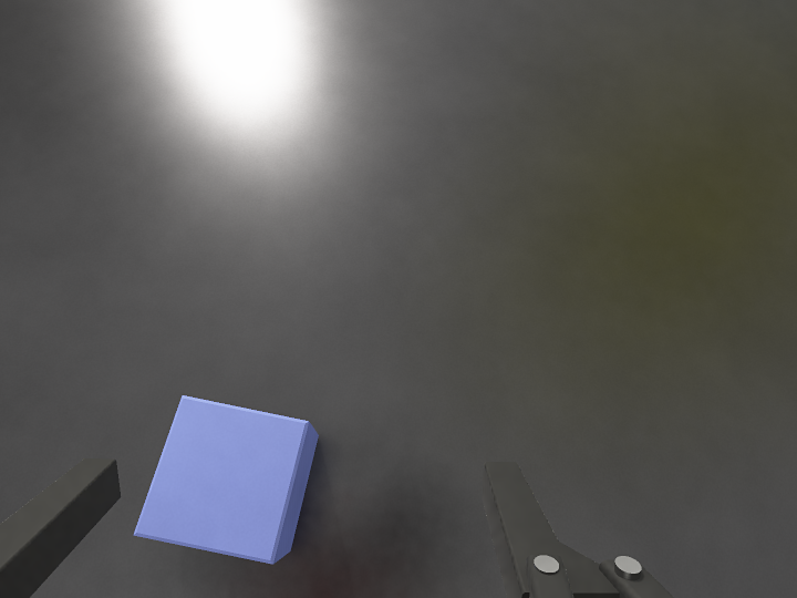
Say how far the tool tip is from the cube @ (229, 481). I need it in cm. Approximately 4.4 cm
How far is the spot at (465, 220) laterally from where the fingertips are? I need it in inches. 2.3 in right
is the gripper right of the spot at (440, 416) No
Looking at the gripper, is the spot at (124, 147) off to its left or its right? Left
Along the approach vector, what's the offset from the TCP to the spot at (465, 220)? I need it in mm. Approximately 142 mm
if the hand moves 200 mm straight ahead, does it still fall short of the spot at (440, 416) No
